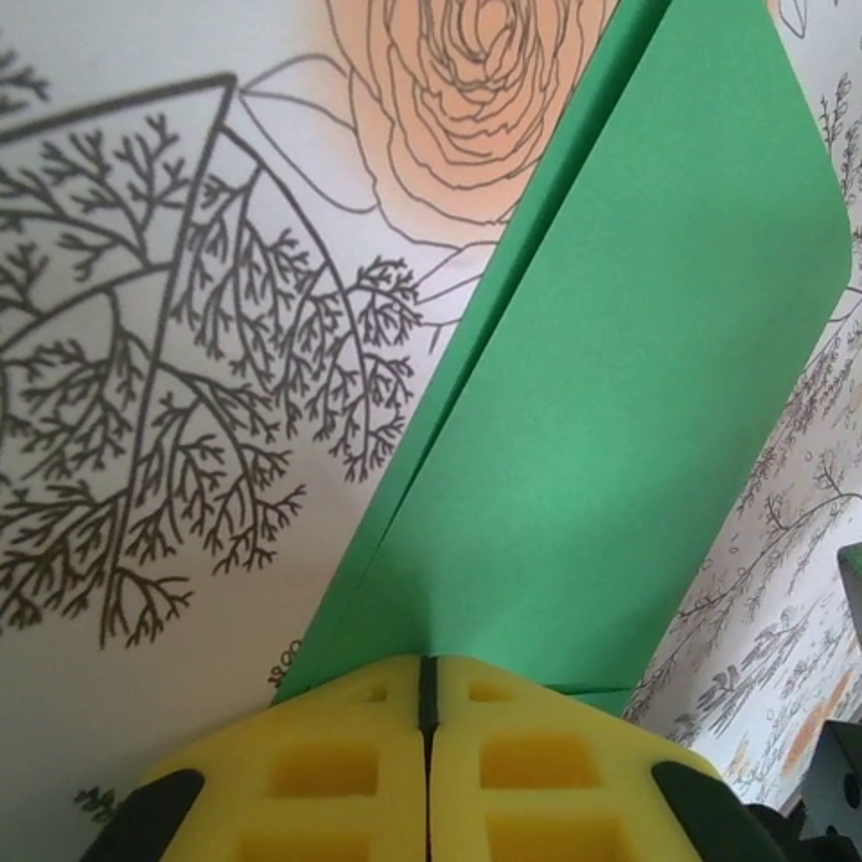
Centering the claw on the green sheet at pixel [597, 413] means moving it 2.5 centimetres to the right and 2.9 centimetres up.
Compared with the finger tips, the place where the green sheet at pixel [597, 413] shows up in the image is higher.
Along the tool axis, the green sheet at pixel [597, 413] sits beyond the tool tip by 2.4 centimetres.
